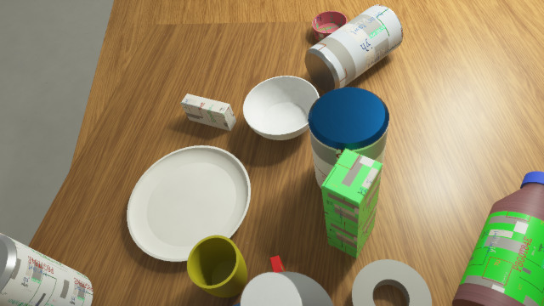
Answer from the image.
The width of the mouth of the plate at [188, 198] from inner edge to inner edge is 14.4 cm.
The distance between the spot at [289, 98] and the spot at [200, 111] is 11.9 cm.
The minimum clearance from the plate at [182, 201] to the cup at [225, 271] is 1.0 cm.
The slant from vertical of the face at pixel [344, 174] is 90°.
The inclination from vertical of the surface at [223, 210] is 90°.
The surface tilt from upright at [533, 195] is 55°.
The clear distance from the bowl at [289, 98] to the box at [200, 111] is 2.1 cm.
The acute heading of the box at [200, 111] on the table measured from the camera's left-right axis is 24°.
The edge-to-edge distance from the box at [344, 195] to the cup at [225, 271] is 8.4 cm.
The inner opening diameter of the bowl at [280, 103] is 9.2 cm.
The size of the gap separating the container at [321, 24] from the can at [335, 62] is 2.0 cm.
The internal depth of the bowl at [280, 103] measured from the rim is 3.1 cm.
